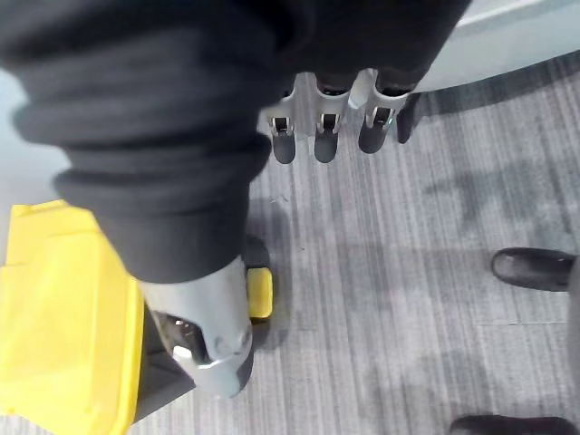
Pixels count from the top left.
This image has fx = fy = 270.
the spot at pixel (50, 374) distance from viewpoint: 354 mm
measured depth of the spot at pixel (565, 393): 434 mm
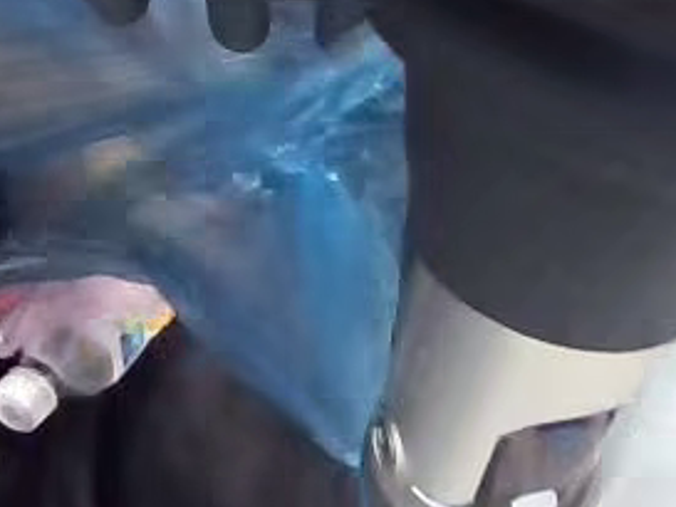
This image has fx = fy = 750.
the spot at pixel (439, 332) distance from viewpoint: 105 mm
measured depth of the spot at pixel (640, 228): 80 mm
